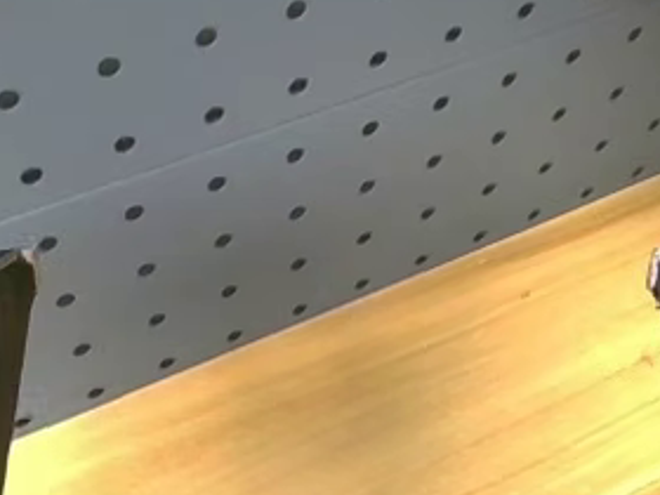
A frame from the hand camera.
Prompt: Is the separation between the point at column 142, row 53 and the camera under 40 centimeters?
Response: yep

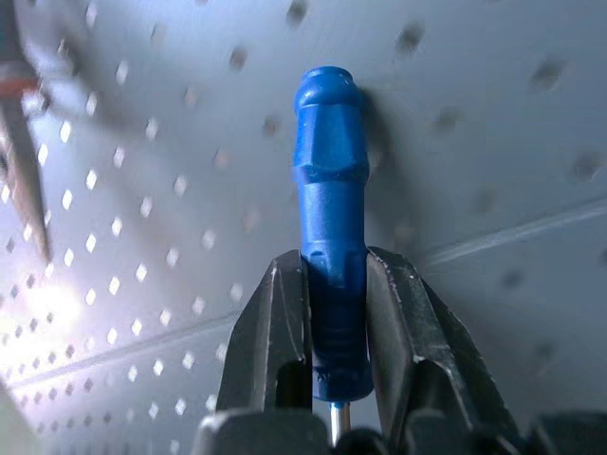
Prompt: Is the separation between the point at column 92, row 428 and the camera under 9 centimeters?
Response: nope

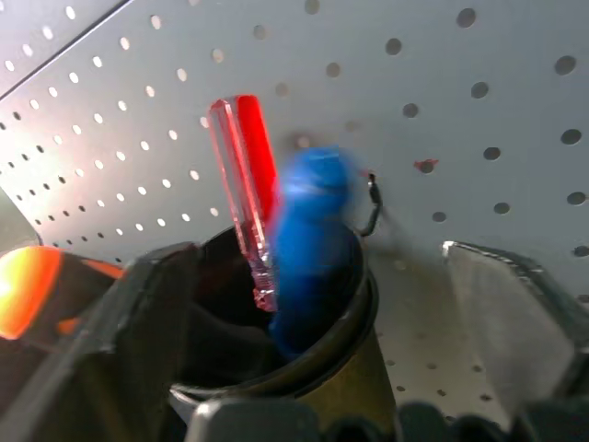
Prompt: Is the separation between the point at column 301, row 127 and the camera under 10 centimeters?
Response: nope

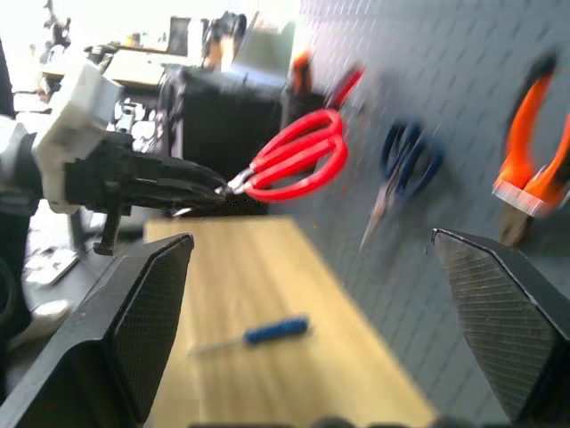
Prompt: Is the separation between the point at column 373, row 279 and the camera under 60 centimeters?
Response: yep

